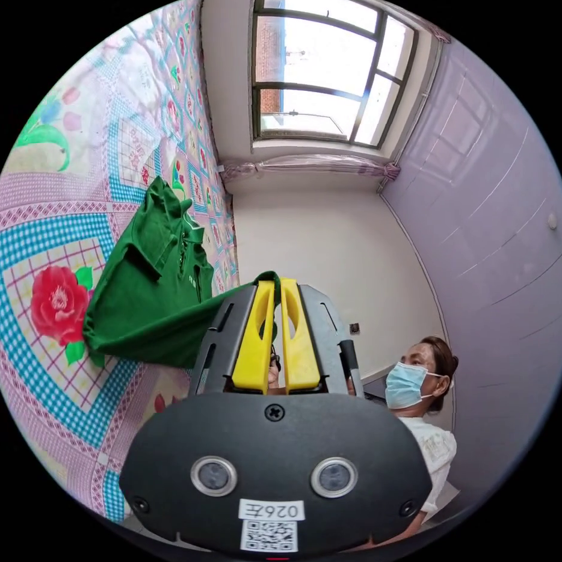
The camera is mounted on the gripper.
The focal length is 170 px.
How far into the scene is the spot at pixel (216, 235), counting from the camera? Answer in a sentence. The camera is separated from the spot at pixel (216, 235) by 1.22 m.
Where along the depth axis is the spot at pixel (256, 150), counting from the camera? Answer in a sentence. Relative to the camera, the spot at pixel (256, 150) sits at a depth of 1.63 m.
What's the z-distance of the spot at pixel (369, 319) from the camera? Answer in a sentence. The camera sees the spot at pixel (369, 319) at a depth of 1.62 m.
distance camera the spot at pixel (361, 308)
Answer in a sentence. The z-distance from the camera to the spot at pixel (361, 308) is 1.66 m.
Depth of the spot at pixel (207, 208) from the viewer? Answer in a sentence. The camera sees the spot at pixel (207, 208) at a depth of 1.04 m.
Would the spot at pixel (376, 177) be more than 1.4 m from the camera in this shot? Yes
Estimate depth: the spot at pixel (355, 174). Answer in a sentence. The distance from the camera to the spot at pixel (355, 174) comes out to 1.95 m.
How far is the spot at pixel (216, 235) located from the spot at pixel (207, 208)? Answer in a sentence. As the crow flies, the spot at pixel (216, 235) to the spot at pixel (207, 208) is 0.23 m.
